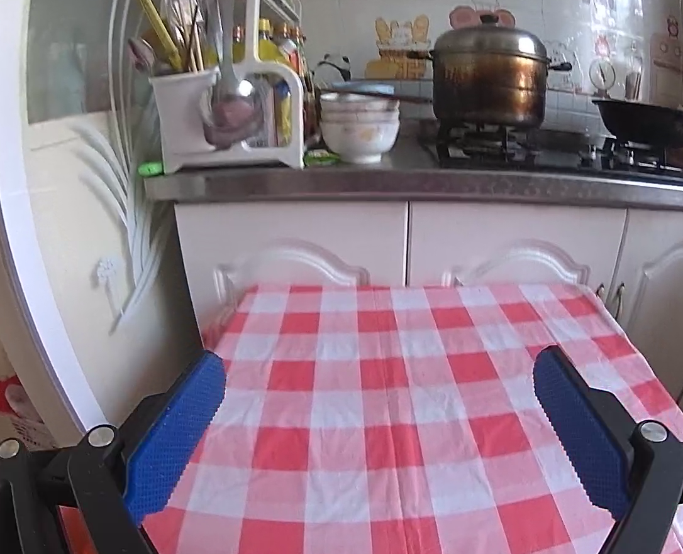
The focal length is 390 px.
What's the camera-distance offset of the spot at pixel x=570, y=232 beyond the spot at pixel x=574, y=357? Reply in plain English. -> 138 millimeters, approximately.
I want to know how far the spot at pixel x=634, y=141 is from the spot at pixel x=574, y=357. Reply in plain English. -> Straight line: 602 millimeters.
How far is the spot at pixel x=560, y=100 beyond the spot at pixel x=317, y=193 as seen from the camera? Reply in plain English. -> The gap is 345 millimeters.
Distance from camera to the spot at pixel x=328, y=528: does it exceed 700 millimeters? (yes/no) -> No
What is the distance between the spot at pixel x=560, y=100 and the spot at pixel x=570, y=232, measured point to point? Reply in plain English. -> Best guess: 602 millimeters.
